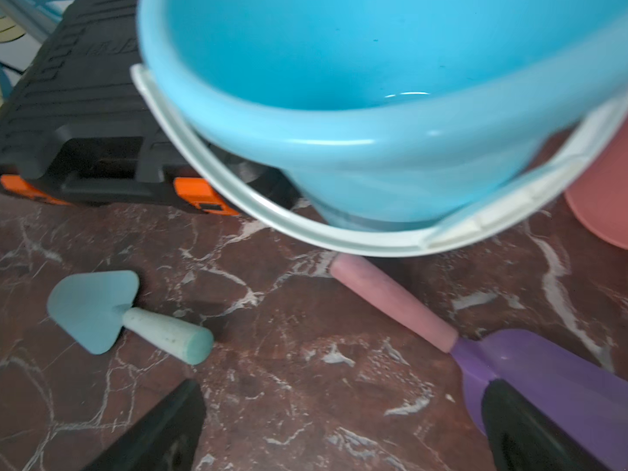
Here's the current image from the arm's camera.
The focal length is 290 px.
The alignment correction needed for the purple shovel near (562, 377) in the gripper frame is 13.6 cm to the right and 7.0 cm down.
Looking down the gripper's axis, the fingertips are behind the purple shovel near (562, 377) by 6.2 cm.
